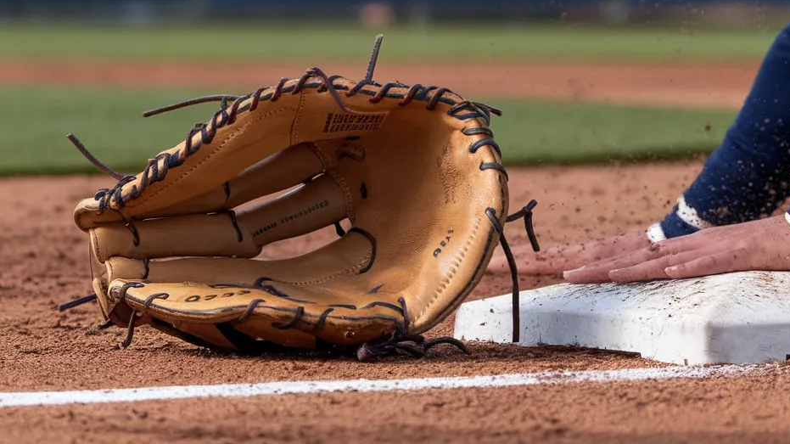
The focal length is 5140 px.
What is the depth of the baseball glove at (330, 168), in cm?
371.8
